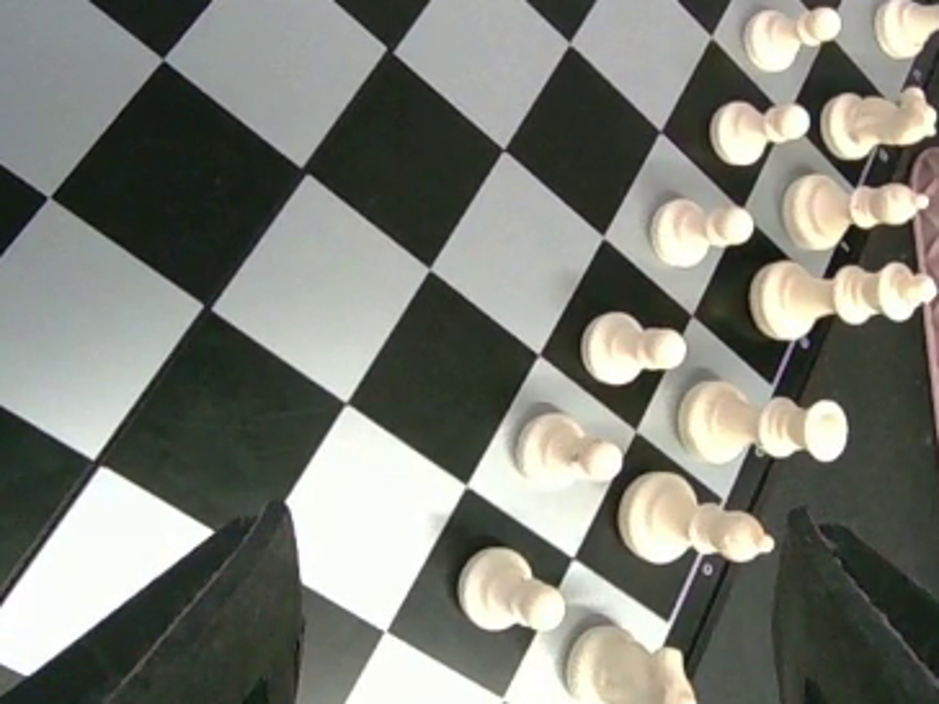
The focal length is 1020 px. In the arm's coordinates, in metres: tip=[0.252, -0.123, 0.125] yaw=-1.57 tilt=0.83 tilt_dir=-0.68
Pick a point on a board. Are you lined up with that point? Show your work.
Board: pixel (305, 81)
Where the gripper would land if lowered straight down: (222, 484)
Gap right in the image ≈ 0.011 m
Gap up in the image ≈ 0.076 m
Image right, in the arm's axes = (cos(yaw), sin(yaw)) = (cos(-1.57), sin(-1.57)) = (0.001, -1.000)
Image up, in the arm's axes = (-sin(yaw), cos(yaw)) = (1.000, 0.001)
Move = gap right × image right + gap up × image up = 0.011 × (0.001, -1.000) + 0.076 × (1.000, 0.001) = (0.076, -0.011) m
Target = tip + move = (0.252, -0.123) + (0.076, -0.011) = (0.328, -0.134) m
Length of the move = √(0.076² + (-0.011)²) = 0.077 m
Lined up (within 0.02 m)? 0.077 ≥ 0.02, so no
